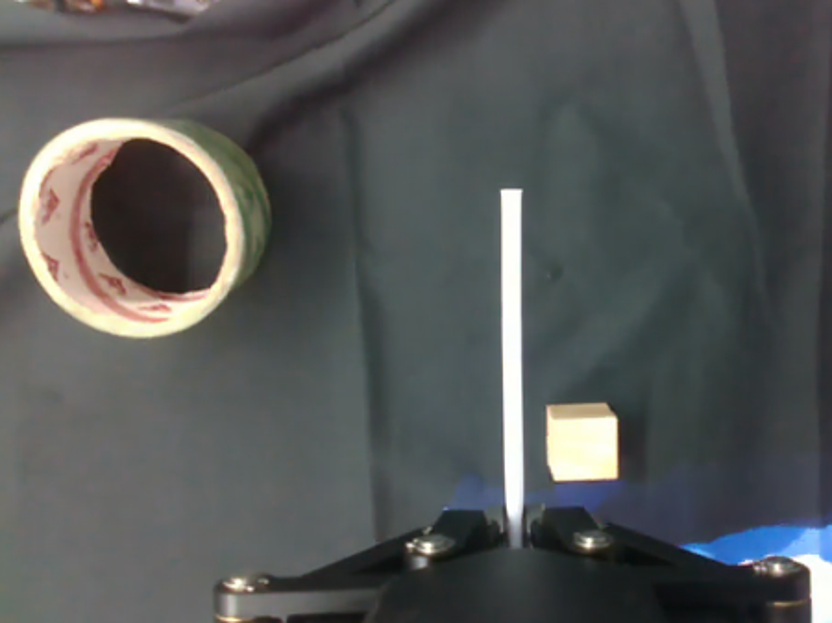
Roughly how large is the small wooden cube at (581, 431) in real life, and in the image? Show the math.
Actual size ≈ 3.5 cm
Edges: (580, 405), (583, 479)
Size in the image = √((583 − 580)² + (479 − 405)²) = 74 px
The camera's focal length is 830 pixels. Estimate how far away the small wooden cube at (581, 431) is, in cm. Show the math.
Distance from the camera = focal length × actual size ÷ size in the image = 830 × 3.5 ÷ 74 = 39.3 cm
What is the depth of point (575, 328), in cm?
41.2
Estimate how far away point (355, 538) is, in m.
0.409
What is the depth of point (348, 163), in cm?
39.6
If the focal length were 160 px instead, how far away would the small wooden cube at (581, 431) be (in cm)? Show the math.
Distance from the camera = focal length × actual size ÷ size in the image = 160 × 3.5 ÷ 74 = 7.6 cm
